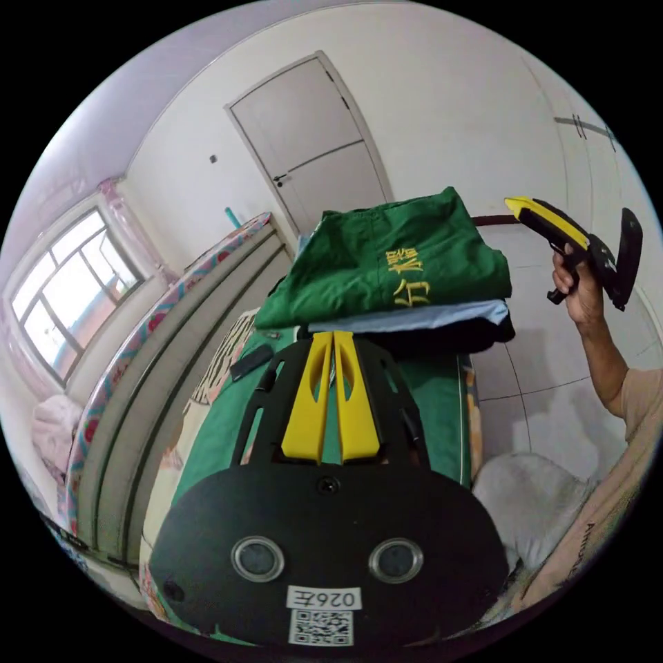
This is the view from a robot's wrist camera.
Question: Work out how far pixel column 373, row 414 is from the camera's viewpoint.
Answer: The depth of pixel column 373, row 414 is 2.9in.

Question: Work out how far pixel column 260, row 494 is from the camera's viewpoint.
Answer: The depth of pixel column 260, row 494 is 1.7in.

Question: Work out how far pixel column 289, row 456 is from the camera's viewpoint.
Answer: The depth of pixel column 289, row 456 is 2.4in.

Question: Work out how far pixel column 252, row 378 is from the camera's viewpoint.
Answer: The depth of pixel column 252, row 378 is 19.2in.

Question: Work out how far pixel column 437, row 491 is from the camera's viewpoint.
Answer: The depth of pixel column 437, row 491 is 1.7in.

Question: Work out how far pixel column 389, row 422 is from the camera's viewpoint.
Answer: The depth of pixel column 389, row 422 is 2.8in.

